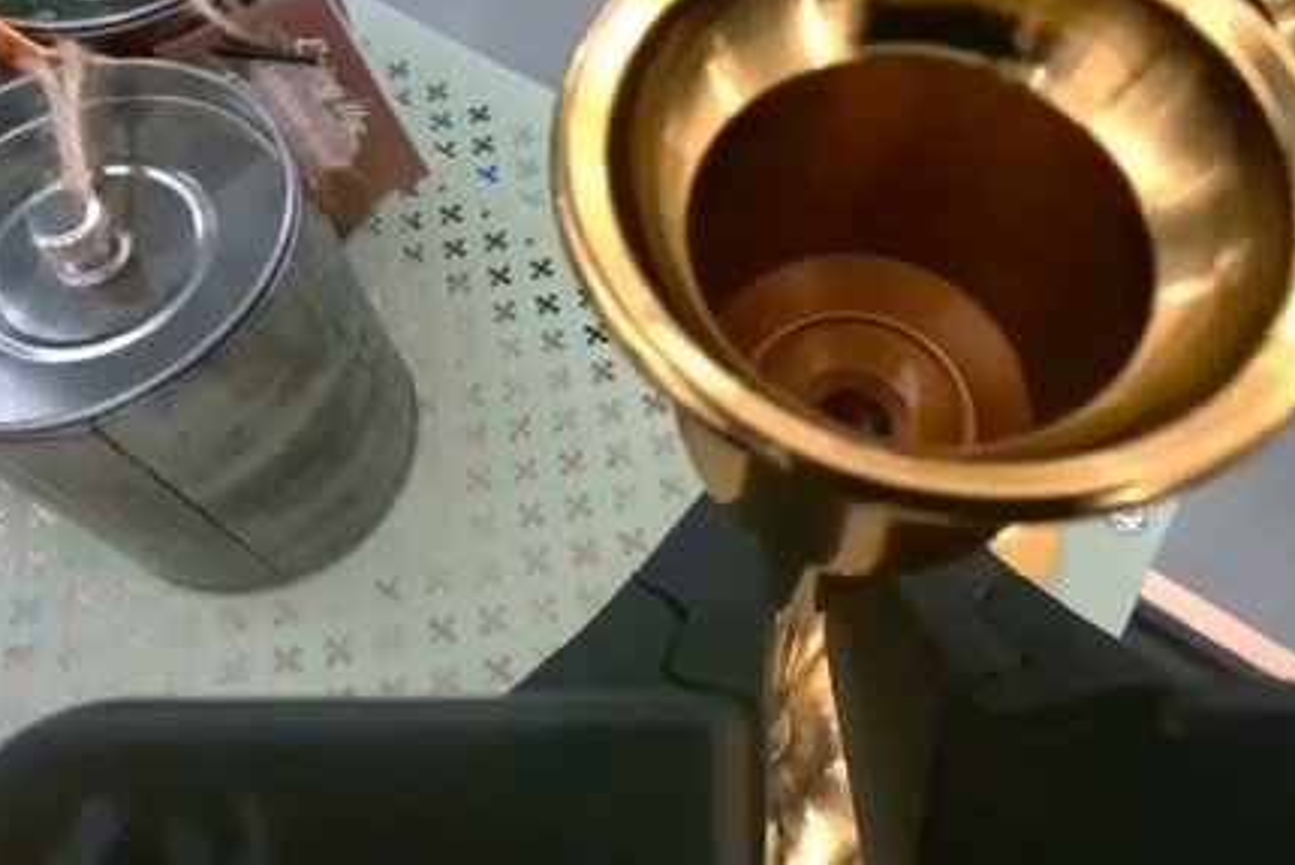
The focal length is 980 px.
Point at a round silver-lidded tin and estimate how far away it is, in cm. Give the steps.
Pixel: (161, 378)
Opposite edges: (35, 489), (271, 124)
Apparent size = sqrt((271 - 35)^2 + (489 - 124)^2) = 435 px
Physical size ≈ 7.3 cm
Depth = focal length * physical size / apparent size = 980 * 7.3 / 435 = 16.4 cm
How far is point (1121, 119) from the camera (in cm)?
7.9
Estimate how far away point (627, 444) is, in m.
0.24
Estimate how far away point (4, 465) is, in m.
0.16
